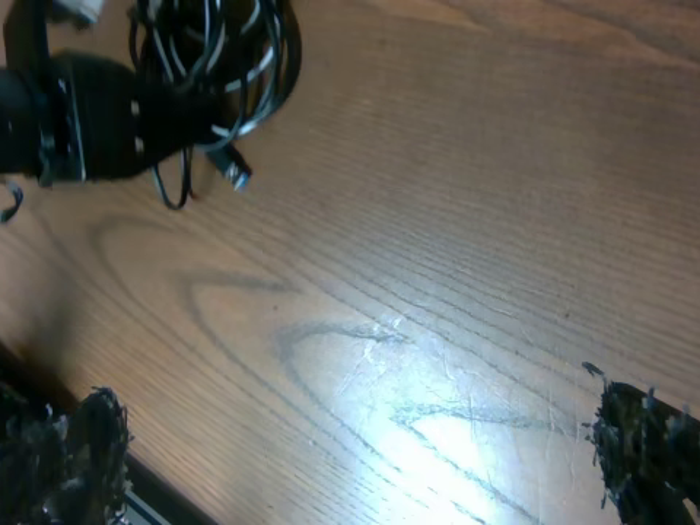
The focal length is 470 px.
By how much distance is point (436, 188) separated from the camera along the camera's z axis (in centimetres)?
27.1

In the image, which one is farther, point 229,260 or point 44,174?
point 229,260

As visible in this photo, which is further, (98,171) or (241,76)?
(241,76)

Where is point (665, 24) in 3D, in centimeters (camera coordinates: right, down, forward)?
(14.8, -11.2, 21.9)

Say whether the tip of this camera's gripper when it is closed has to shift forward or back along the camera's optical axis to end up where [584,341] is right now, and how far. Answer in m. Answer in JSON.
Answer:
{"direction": "forward", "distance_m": 0.147}

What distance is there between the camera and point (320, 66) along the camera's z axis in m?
0.300

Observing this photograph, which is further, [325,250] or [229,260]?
[229,260]

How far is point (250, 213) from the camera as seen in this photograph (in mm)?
330

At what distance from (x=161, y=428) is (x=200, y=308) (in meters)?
0.110

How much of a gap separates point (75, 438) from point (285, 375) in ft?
0.812

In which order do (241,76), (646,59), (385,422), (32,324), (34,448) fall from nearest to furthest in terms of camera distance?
1. (34,448)
2. (646,59)
3. (385,422)
4. (241,76)
5. (32,324)

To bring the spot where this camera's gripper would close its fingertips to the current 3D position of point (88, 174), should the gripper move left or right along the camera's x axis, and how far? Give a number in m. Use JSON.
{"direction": "left", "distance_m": 0.140}

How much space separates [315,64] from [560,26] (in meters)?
0.144

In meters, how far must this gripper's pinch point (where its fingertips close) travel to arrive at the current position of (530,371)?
0.188

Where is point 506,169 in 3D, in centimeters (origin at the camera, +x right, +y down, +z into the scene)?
(8.4, -5.0, 25.4)

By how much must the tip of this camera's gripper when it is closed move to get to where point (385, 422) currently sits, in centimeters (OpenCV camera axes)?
(2.2, 6.4, 19.8)

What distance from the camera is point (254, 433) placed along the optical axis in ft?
1.111

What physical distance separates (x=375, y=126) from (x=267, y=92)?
0.266 ft

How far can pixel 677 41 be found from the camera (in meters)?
0.217

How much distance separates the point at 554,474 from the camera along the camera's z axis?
251mm

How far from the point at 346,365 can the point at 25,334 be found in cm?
35.0

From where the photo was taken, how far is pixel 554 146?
0.243m

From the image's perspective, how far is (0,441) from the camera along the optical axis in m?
0.409

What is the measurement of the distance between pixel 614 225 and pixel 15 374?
53.0 cm

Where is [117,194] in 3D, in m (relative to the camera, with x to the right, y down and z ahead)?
(-0.191, -0.056, 0.388)

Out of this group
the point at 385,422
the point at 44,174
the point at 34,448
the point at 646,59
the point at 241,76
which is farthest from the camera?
the point at 241,76

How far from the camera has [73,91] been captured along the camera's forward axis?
241mm
